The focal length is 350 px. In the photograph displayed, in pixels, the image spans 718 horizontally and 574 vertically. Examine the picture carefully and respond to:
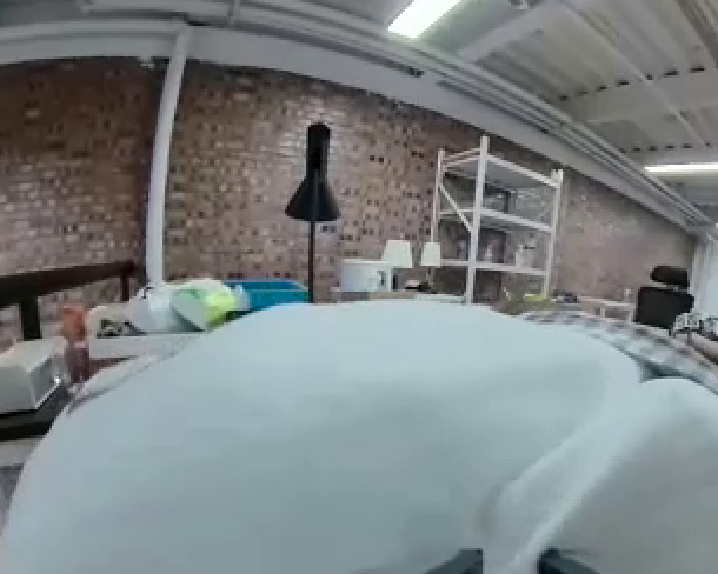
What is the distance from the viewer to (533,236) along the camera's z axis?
11.048ft

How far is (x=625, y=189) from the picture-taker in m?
4.138

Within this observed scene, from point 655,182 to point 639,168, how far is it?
72.9 centimetres

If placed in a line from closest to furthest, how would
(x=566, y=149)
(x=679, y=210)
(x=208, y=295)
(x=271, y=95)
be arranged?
1. (x=208, y=295)
2. (x=271, y=95)
3. (x=566, y=149)
4. (x=679, y=210)

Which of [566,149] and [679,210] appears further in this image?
[679,210]

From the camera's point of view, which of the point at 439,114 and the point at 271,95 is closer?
the point at 271,95

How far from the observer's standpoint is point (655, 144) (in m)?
3.596

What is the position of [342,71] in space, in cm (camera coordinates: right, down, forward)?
(-21.7, -169.8, 287.3)

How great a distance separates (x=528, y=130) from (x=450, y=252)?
5.417ft

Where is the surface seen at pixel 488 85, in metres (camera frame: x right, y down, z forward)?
(0.962, -1.771, 2.873)

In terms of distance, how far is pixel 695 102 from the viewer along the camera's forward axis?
210.2 centimetres

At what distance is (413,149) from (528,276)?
1.838m

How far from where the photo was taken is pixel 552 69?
9.551 feet

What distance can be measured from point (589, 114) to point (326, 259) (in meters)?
2.941

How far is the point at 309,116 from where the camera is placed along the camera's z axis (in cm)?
286.7

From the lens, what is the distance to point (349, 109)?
2961 millimetres

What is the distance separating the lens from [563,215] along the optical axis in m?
3.849

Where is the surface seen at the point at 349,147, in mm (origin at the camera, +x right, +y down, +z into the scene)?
(-111, -1113, 2988)

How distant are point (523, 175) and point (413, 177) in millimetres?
947

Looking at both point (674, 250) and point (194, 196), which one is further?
point (674, 250)

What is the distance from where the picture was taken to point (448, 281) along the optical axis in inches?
130.42

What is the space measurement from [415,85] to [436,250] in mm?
1550

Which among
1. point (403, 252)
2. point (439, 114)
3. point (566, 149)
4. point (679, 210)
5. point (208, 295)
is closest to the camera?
point (208, 295)
